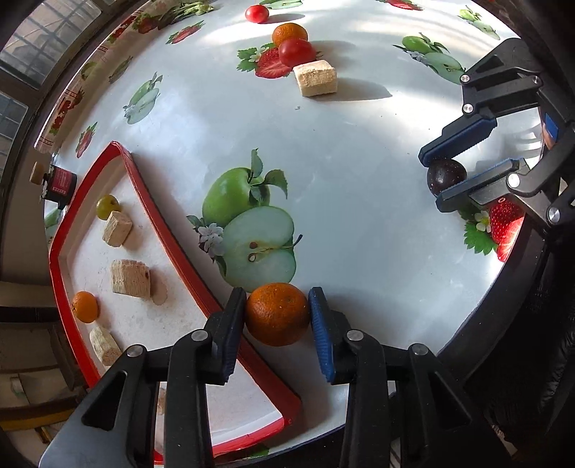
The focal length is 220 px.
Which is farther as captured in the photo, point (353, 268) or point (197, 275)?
point (197, 275)

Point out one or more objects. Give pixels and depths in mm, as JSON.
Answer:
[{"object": "orange mandarin", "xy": [276, 314], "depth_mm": 99}, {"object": "green fruit", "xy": [107, 207], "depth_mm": 171}, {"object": "beige block", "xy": [316, 77], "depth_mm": 131}]

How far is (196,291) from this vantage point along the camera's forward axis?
4.92 inches

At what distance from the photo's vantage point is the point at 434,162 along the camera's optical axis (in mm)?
102

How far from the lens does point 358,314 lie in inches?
4.83

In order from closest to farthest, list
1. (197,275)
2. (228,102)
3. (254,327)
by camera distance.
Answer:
(254,327) → (197,275) → (228,102)

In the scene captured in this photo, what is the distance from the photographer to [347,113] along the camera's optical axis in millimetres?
144

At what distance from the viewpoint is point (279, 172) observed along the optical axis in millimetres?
150

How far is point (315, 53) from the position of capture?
5.88 inches

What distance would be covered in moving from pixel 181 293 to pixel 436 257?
0.180m

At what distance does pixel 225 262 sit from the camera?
5.91 inches

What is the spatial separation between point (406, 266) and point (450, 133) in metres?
0.086

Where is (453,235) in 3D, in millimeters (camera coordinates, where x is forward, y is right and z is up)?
(112, 117, 0)

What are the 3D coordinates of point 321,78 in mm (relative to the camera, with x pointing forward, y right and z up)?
(130, 33, 116)

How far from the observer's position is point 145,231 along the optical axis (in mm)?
172

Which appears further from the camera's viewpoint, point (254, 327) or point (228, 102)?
point (228, 102)

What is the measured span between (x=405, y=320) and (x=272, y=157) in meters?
0.143

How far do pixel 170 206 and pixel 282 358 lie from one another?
147 millimetres
